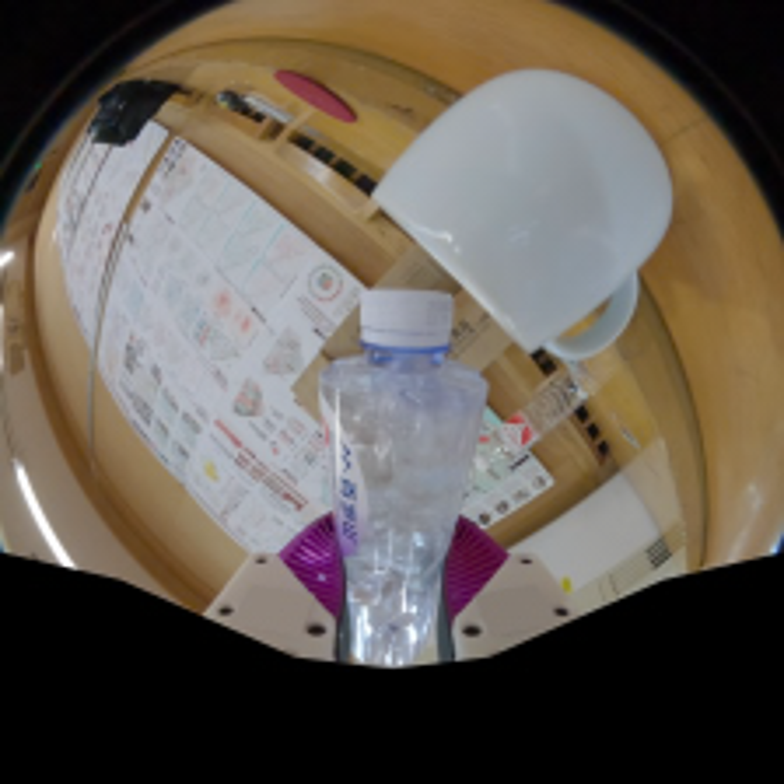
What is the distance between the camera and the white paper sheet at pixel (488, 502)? 80.3 centimeters
